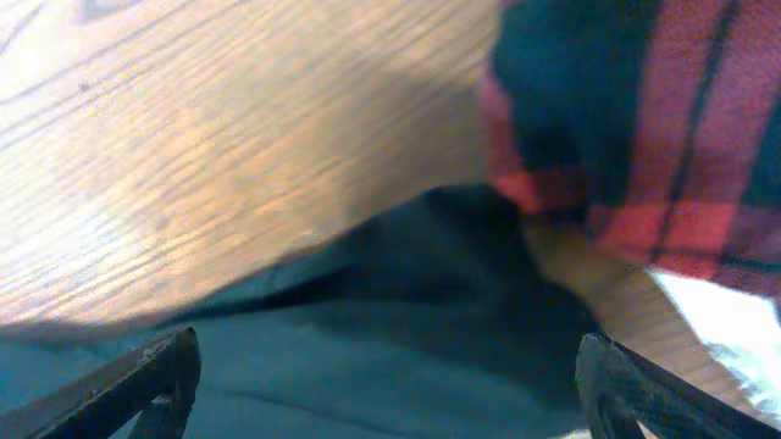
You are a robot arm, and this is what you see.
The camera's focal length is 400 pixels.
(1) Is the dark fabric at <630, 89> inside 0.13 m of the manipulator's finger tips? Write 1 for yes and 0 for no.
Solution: 1
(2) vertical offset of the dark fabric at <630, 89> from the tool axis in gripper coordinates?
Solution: up by 0.060 m
